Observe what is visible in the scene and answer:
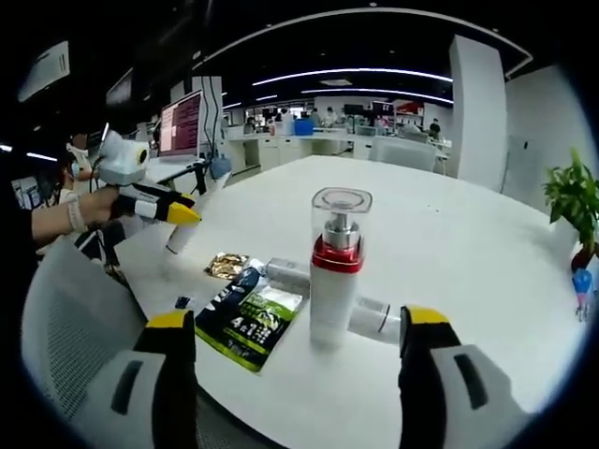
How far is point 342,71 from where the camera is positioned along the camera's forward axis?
3623 millimetres

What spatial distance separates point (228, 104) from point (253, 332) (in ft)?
20.20

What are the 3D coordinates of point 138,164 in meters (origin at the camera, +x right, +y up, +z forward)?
(-0.229, 0.086, 0.205)

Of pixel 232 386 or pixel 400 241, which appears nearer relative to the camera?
pixel 232 386

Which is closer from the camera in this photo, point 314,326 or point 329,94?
point 314,326

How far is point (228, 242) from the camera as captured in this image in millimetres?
379

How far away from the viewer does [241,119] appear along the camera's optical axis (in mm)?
4990

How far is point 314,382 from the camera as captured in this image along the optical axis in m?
0.15

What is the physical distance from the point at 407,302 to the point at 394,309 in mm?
53

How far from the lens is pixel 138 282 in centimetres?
26.4

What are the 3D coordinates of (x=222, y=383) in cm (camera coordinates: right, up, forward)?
(-7.8, -16.4, 14.3)

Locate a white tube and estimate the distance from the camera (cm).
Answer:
[370, 317], 19.1 cm

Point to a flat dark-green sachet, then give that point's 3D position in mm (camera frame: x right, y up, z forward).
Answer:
[251, 318], at (-57, -116, 219)

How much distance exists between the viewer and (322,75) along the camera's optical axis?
402.5 centimetres

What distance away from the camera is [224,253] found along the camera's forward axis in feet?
1.12

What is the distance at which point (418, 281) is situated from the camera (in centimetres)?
25.6

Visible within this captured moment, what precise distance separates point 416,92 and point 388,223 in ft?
18.44

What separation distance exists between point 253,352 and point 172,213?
0.649 feet

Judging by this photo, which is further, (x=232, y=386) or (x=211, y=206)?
(x=211, y=206)
